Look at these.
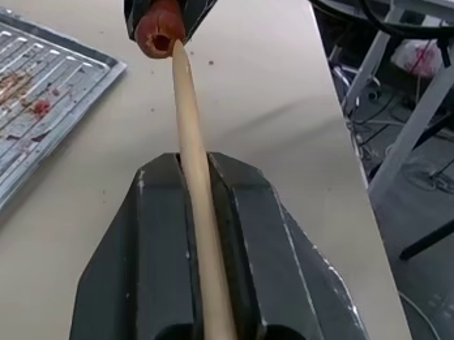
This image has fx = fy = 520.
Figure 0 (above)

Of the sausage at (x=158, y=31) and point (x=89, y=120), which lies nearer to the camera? The sausage at (x=158, y=31)
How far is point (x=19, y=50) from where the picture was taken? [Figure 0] About 34.7 cm
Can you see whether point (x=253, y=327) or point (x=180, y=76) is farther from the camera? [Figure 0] Point (x=180, y=76)
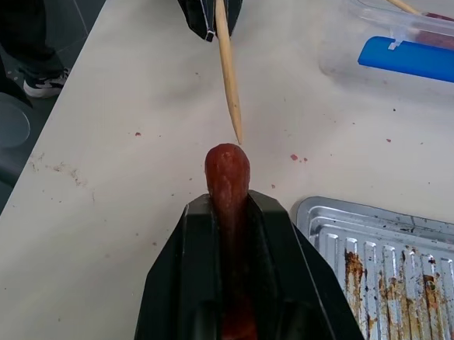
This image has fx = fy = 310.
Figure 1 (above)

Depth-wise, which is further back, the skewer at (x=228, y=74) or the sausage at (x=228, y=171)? The skewer
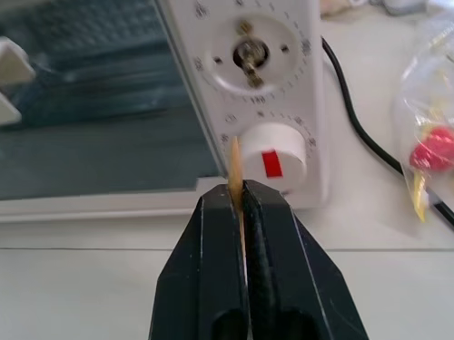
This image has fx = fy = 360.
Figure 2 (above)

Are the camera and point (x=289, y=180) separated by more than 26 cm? No
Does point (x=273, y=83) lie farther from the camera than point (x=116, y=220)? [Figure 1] Yes
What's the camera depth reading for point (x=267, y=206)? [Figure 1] About 8.1 cm
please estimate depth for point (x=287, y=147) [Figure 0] About 36.3 cm
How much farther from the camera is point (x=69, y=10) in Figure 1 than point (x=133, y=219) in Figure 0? 76.3 cm
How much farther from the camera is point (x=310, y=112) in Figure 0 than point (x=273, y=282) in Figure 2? 36.0 cm
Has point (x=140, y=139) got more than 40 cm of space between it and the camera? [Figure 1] No
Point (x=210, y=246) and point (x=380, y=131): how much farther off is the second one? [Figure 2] About 23.7 cm
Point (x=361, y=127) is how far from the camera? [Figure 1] About 22.8 cm
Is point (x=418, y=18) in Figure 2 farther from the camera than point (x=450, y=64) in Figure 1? Yes
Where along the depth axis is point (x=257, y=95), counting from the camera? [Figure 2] About 17.9 cm
